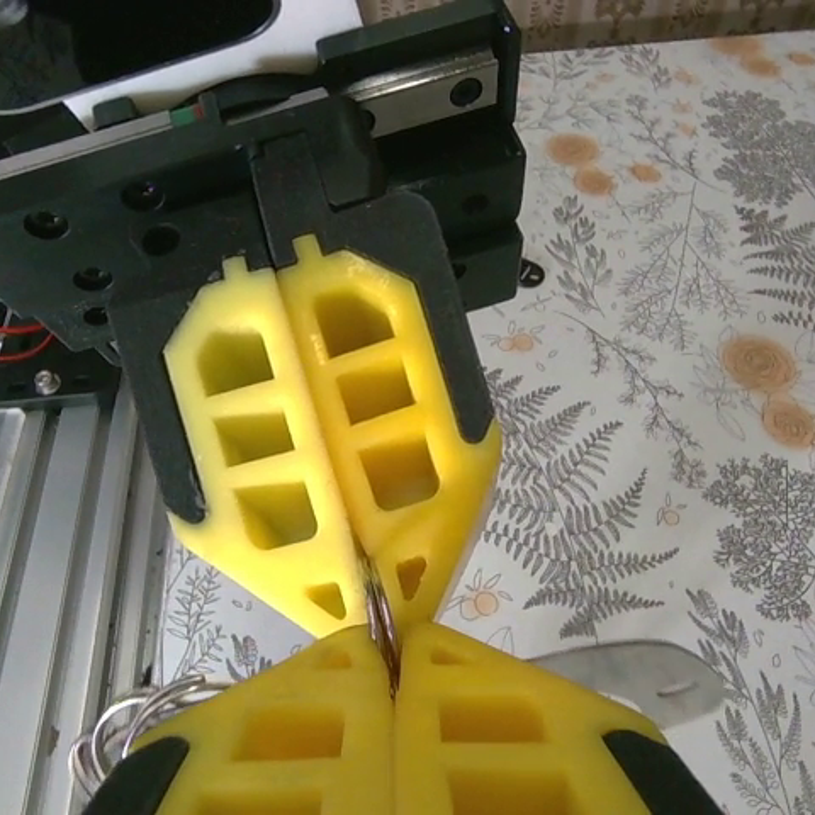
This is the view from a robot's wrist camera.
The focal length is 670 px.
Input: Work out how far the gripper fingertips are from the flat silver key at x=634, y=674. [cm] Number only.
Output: 22.1
